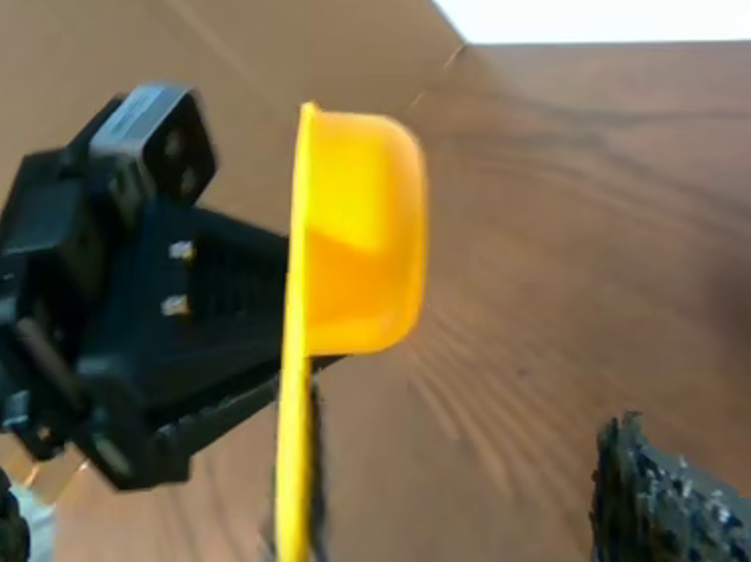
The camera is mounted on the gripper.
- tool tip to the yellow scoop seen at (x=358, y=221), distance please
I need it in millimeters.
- 69 mm
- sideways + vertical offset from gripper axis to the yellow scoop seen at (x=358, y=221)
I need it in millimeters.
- 16 mm to the right and 23 mm up
